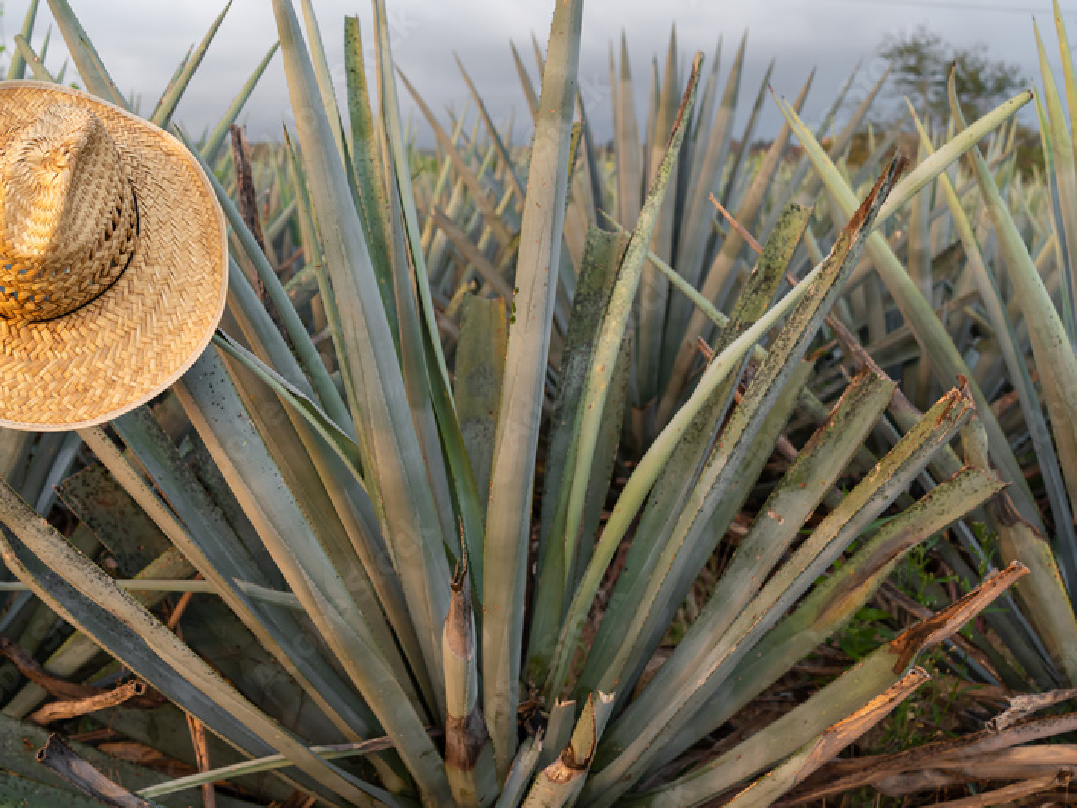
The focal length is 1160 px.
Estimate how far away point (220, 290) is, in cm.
116.9
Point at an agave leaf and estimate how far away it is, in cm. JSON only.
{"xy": [530, 358], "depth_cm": 113.3}
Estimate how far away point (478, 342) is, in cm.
167.2
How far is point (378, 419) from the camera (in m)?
1.171
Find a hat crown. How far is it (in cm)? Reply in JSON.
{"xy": [48, 217], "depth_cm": 112.7}
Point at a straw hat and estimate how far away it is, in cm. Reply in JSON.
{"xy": [42, 258], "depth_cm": 114.1}
